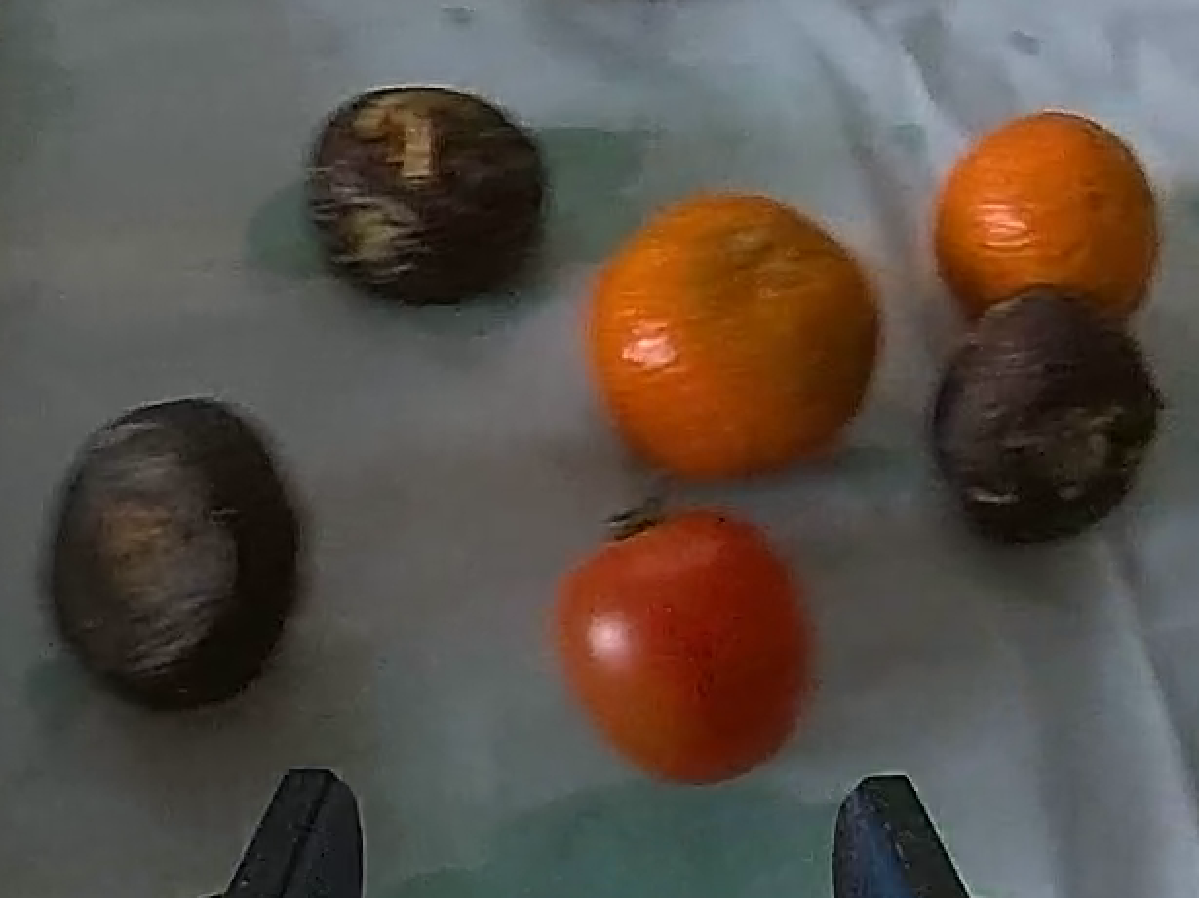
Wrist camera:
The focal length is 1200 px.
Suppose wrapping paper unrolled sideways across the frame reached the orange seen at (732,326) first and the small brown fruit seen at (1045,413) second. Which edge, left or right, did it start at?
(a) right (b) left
(b)
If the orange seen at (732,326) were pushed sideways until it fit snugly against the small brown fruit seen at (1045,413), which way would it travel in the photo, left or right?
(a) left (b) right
(b)
